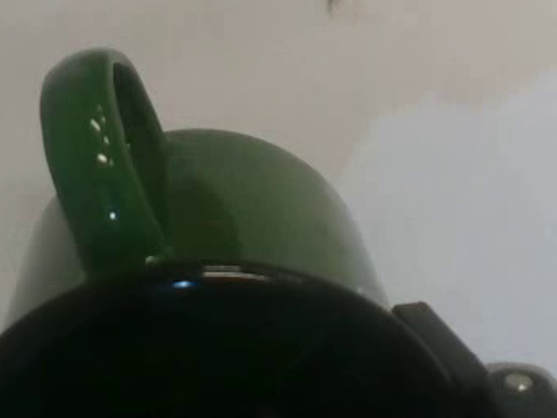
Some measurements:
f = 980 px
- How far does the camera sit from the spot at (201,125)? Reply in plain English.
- From the lens, the spot at (201,125) is about 32.5 cm away.
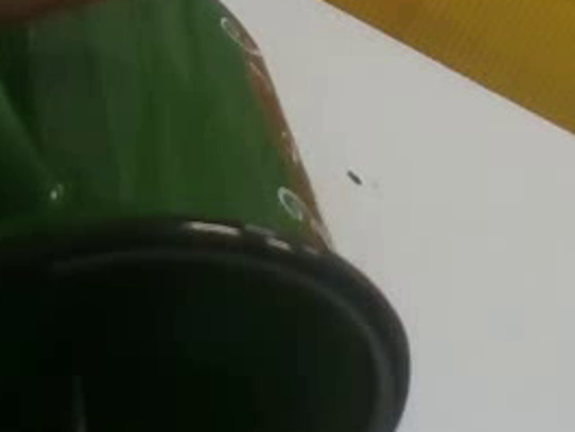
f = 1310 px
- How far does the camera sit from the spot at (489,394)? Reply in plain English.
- From the lens, the spot at (489,394) is about 55.0 cm away.
